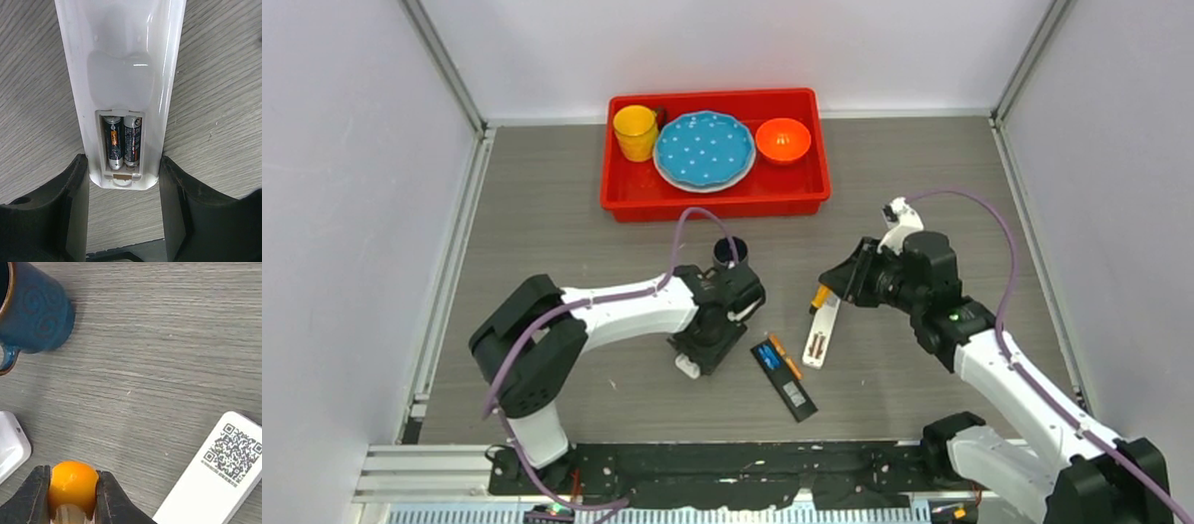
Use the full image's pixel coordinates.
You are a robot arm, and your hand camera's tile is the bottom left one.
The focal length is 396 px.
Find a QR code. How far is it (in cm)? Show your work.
Position in the image: (235, 453)
Edges: (218, 474), (246, 435)
Size in pixels = sqrt((246 - 218)^2 + (474 - 435)^2) = 48 px
Real size: about 2.7 cm
Depth = focal length * real size / size in pixels = 396 * 2.7 / 48 = 22.3 cm
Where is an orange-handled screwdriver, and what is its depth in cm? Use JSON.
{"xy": [72, 515], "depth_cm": 12.8}
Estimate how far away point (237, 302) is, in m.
0.249
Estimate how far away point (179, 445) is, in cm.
26.3
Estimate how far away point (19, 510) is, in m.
0.099
